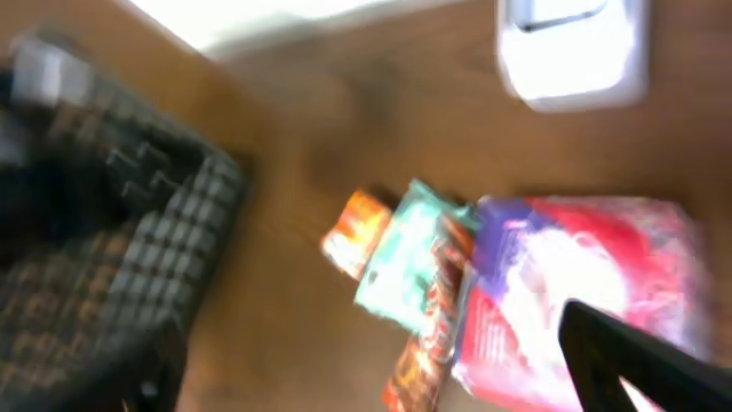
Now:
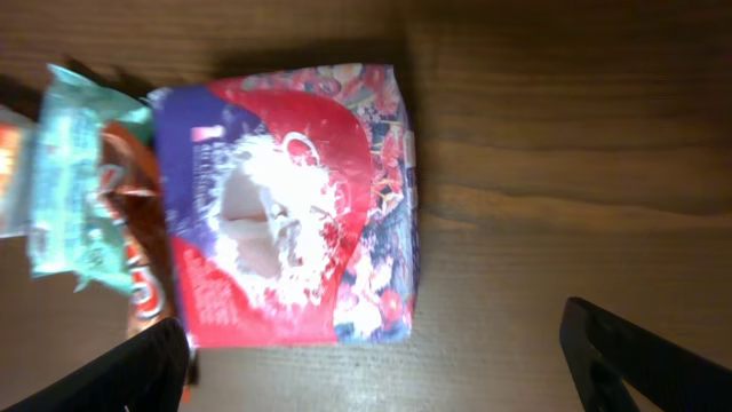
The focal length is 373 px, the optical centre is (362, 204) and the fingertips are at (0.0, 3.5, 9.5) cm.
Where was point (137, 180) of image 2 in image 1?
[453, 248]
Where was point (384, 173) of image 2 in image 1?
[658, 275]
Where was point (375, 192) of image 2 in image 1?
[647, 288]
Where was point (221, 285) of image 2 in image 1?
[498, 329]
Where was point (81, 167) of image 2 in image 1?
[416, 237]
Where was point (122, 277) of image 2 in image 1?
[416, 314]
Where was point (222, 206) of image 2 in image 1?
[518, 269]
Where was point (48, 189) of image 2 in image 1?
[389, 248]
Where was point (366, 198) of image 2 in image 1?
[639, 290]
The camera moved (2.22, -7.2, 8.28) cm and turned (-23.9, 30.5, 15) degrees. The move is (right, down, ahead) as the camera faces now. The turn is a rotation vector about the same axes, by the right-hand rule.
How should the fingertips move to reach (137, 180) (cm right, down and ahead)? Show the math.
Same point in image 1: (453, 248)
Lens distortion: small
Corrected for the turn = (453, 248) rotated by (23.9, -30.5, -15) degrees = (235, 87)
Shift in x = 235 − 137 = 98 px
Pixels from centre = 235 − 362 = -127 px
Depth = (focal length × move right − pixels from centre × move ahead) ÷ shift = (373 × 2.22 − (-127) × 8.28) ÷ 98 = (828.06 − (-1051.56)) ÷ 98 = 1879.62 ÷ 98 = 19.2 cm
Right of the camera = (x − centre x) × depth ÷ focal length = (137 − 362) × 19.2 ÷ 373 = -11.6 cm
Down from the camera = (y − centre y) × depth ÷ focal length = (180 − 204) × 19.2 ÷ 373 = -1.2 cm
From the fingertips = (right, down, depth) − fingertips = (-11.6, -1.2, 19.2) − (0.0, 3.5, 9.5) = (-11.6, -4.7, 9.7) cm
Between the fingers? no
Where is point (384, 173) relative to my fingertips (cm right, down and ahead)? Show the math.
Same point in image 1: (658, 275)
Lens distortion: small
Corrected for the turn = (658, 275) rotated by (23.9, -30.5, -15) degrees = (407, 74)
Shift in y = 74 − 173 = -99 px
Pixels from centre = 74 − 204 = -130 px
Depth = (focal length × move down − pixels from centre × move ahead) ÷ shift = (373 × (-7.2) − (-130) × 8.28) ÷ (-99) = (-2685.6 − (-1076.4)) ÷ (-99) = -1609.2 ÷ (-99) = 16.3 cm
Right of the camera = (x − centre x) × depth ÷ focal length = (384 − 362) × 16.3 ÷ 373 = 1.0 cm
Down from the camera = (y − centre y) × depth ÷ focal length = (173 − 204) × 16.3 ÷ 373 = -1.4 cm
From the fingertips = (right, down, depth) − fingertips = (1.0, -1.4, 16.3) − (0.0, 3.5, 9.5) = (1.0, -4.9, 6.8) cm
Between the fingers? no
